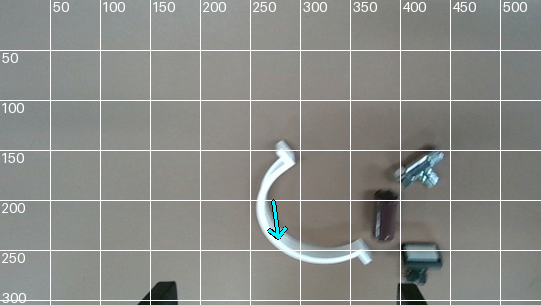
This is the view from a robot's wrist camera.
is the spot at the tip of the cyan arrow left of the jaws yep
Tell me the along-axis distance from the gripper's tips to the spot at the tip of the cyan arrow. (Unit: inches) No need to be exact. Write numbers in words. thirteen inches
